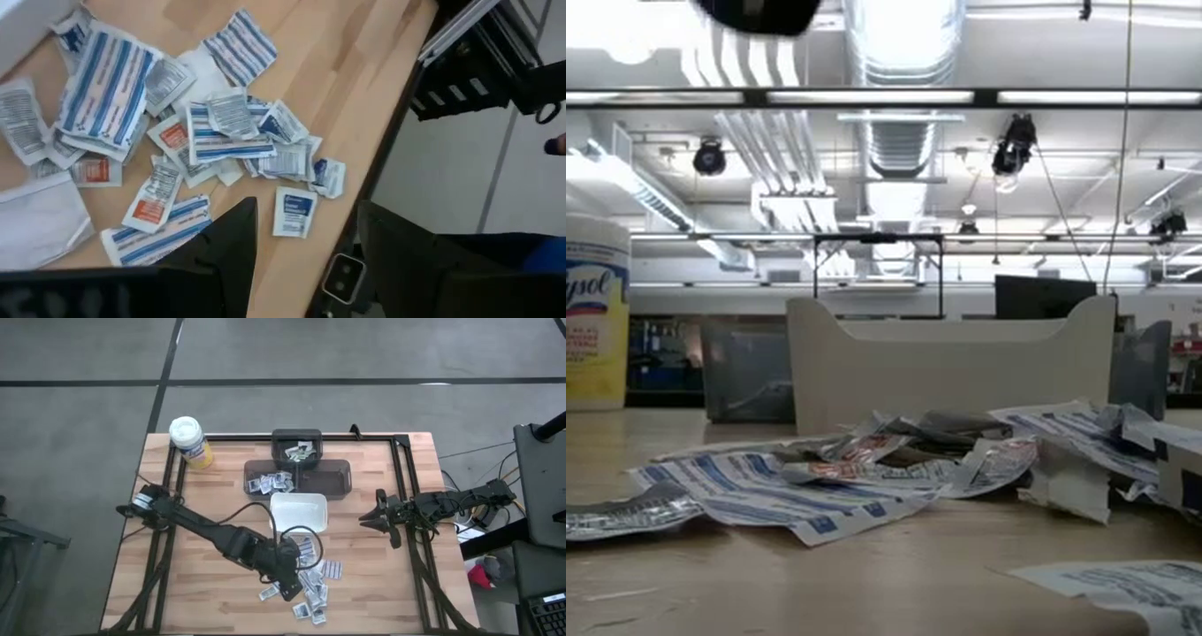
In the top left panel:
the packets @ (222, 132) fingertip range (inches):
6.5
